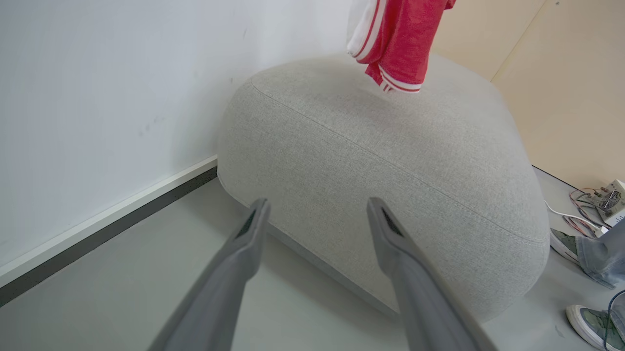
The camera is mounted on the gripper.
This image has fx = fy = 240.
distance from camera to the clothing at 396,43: 296 mm.
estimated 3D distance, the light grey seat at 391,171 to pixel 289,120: 166 mm.
